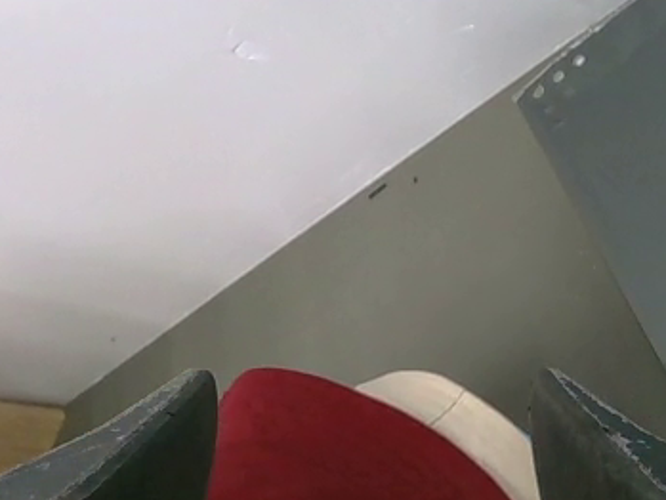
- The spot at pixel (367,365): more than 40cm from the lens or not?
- yes
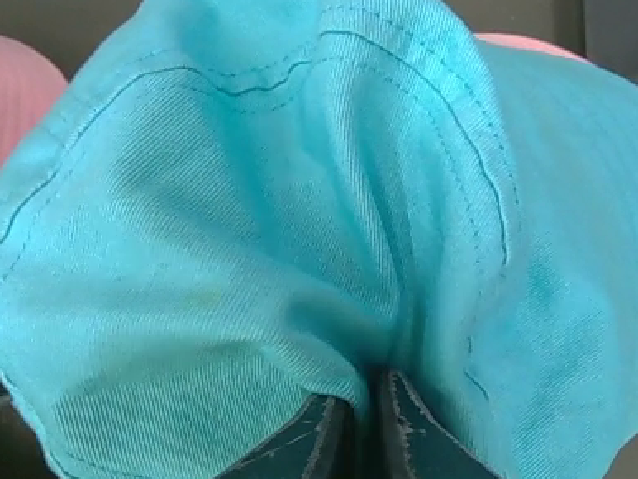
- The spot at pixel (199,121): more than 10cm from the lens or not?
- yes
